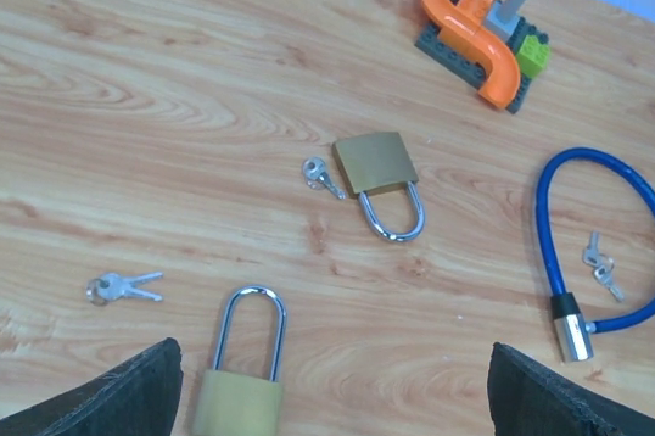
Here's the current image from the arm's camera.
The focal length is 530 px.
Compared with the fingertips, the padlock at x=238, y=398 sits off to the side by seven centimetres left.
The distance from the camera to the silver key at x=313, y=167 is forty-five centimetres.
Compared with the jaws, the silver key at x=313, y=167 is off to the left.
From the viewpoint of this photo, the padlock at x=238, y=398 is thirty-six centimetres away.
